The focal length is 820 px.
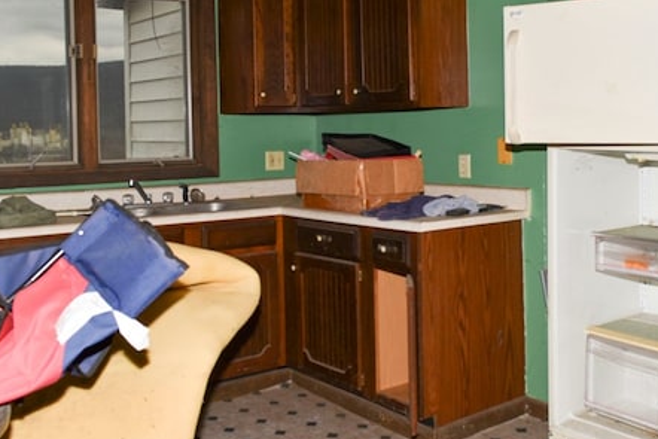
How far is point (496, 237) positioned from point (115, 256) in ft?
8.24

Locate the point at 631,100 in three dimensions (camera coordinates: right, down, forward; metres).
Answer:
(1.04, -0.41, 2.78)

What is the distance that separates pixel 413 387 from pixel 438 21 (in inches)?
64.7

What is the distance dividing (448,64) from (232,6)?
1304 mm

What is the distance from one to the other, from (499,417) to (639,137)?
1.47 metres

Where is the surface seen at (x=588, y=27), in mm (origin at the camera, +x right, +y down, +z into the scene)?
(923, -682, 2884)

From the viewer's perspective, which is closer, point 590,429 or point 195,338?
point 195,338

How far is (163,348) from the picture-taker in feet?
5.49

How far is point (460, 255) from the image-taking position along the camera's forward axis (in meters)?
3.43

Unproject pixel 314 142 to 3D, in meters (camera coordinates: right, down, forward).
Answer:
(-0.08, -0.47, 4.92)

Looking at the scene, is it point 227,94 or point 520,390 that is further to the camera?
point 227,94

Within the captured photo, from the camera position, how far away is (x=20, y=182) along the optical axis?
13.0 feet

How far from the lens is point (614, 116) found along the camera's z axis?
9.31 ft

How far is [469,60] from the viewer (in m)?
3.85

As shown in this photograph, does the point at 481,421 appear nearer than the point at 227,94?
Yes

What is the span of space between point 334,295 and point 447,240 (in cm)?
70

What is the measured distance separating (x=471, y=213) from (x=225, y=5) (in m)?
1.88

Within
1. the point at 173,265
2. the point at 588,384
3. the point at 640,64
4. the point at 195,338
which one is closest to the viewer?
the point at 173,265

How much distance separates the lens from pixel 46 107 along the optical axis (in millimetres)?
4131

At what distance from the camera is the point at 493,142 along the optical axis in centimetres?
378

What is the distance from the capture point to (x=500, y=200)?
3741 mm

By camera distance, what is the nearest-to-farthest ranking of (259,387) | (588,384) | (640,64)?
(640,64), (588,384), (259,387)

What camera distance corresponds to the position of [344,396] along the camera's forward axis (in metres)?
3.84
